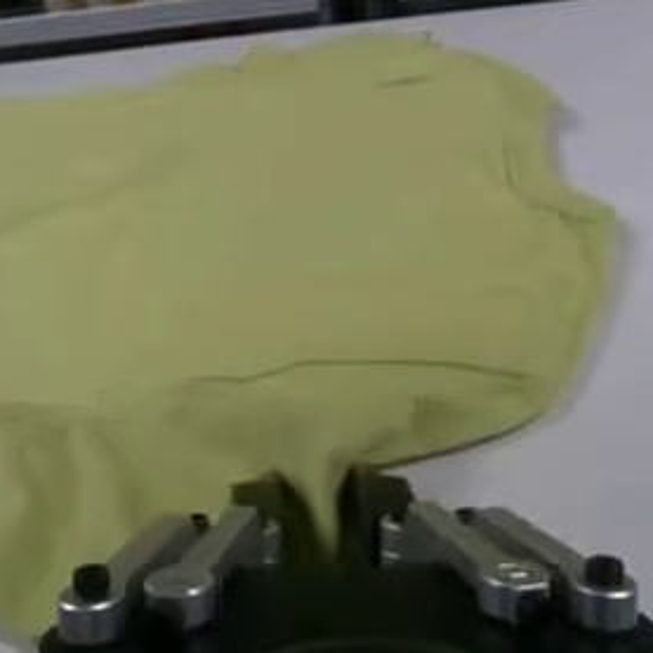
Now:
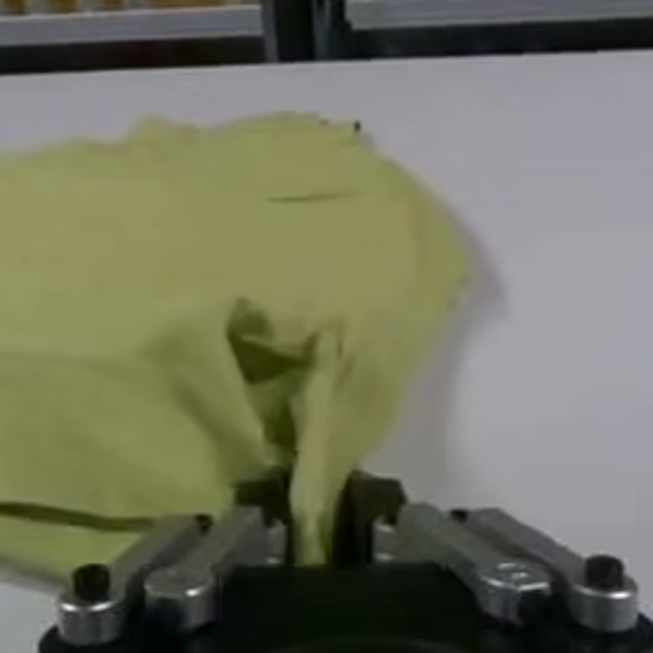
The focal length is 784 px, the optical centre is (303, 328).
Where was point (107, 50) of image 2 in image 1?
[161, 38]
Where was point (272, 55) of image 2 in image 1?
[328, 23]
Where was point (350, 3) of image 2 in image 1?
out of view
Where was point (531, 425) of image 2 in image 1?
out of view
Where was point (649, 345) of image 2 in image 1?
out of view
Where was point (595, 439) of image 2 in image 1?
out of view
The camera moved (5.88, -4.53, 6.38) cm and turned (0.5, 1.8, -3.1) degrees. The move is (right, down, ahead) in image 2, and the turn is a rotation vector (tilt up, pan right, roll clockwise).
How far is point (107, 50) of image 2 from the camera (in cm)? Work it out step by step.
Same point in image 1: (161, 38)
Lens distortion: small
With the camera's turn undone = (161, 38) rotated by (-0.5, -1.8, 3.1) degrees = (152, 36)
Shift in x = 152 - 107 = 45 px
Pixels from centre = 152 - 303 = -151 px
Depth = (focal length * move right - pixels from centre * move ahead) / shift = (784 * 5.88 - (-151) * 6.38) / 45 = (4609.92 - (-963.38)) / 45 = 5573.3 / 45 = 123.9 cm
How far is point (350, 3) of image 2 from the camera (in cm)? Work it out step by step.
Same point in image 1: out of view, so can't triangulate
Depth by eye: about 98.7 cm
